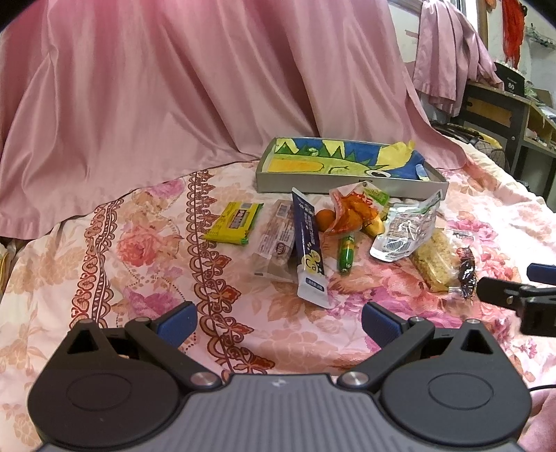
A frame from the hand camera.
- estimated 3D distance, point (363, 253) to point (349, 337) (millimetres): 130
- estimated 3D distance, point (173, 203) to point (329, 368) (millimetres): 349
- estimated 3D distance, point (276, 213) to point (197, 77) (millimetres): 393
- farther from camera (point (276, 213) vs point (349, 337)): point (276, 213)
- point (407, 232) range from camera (millimetres): 309
- further back: point (363, 253) or point (197, 77): point (197, 77)
